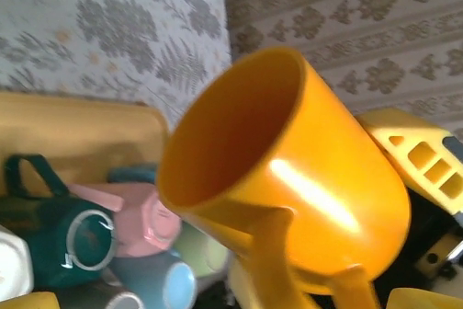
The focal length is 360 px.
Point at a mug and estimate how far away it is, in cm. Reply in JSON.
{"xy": [269, 165], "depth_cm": 11.4}
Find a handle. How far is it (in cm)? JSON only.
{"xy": [14, 179], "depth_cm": 31.9}
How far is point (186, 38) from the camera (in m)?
0.63
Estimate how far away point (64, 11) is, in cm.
41.0
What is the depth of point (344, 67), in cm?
71.7
